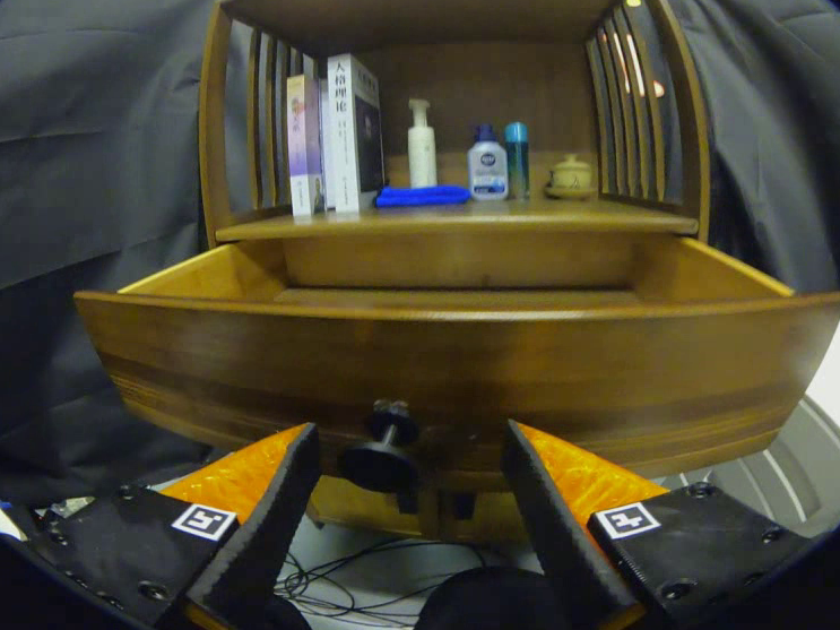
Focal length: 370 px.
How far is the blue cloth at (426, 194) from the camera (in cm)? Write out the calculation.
Actual size ~ 13.3 cm
Edge pixels: (376, 197), (469, 193)
Size in pixels = sqrt((469 - 376)**2 + (197 - 193)**2) = 93 px
Distance from the camera = focal length * actual size / size in pixels = 370 * 13.3 / 93 = 52.9 cm
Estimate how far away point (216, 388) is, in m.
0.19
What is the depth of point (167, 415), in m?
0.22
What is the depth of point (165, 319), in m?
0.18
